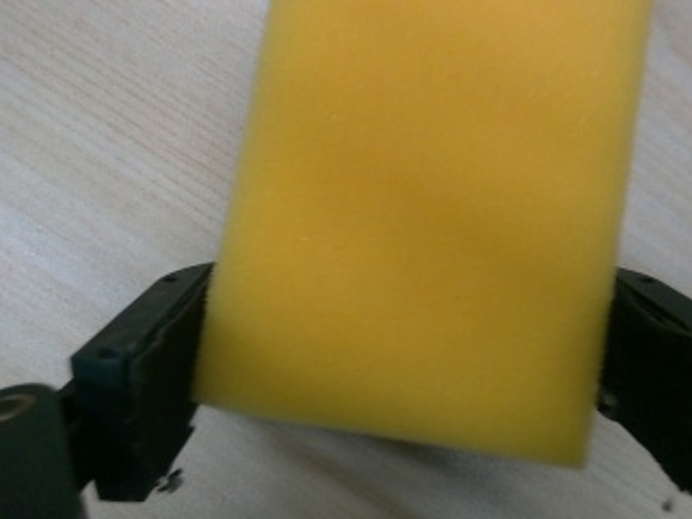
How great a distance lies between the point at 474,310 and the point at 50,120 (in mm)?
108

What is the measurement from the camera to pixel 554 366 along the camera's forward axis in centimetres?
7.3

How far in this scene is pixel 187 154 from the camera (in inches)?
4.53

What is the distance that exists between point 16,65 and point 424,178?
0.11 meters

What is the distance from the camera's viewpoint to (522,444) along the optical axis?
73mm

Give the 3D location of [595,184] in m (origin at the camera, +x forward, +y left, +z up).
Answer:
(0.075, -0.041, 0.012)

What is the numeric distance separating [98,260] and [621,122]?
0.11m

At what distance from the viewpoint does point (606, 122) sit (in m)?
0.08

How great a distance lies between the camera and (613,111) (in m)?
0.08

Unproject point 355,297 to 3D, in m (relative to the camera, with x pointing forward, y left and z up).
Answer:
(0.075, -0.002, -0.006)

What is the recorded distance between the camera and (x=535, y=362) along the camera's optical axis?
0.07 meters

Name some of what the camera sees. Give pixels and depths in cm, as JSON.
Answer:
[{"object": "sponge", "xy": [422, 217], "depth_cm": 7.6}]

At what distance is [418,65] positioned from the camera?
0.08 m

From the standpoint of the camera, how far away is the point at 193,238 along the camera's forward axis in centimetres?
11.4

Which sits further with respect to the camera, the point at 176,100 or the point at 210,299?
the point at 176,100

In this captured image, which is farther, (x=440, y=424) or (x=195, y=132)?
(x=195, y=132)

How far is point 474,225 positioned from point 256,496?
82 mm
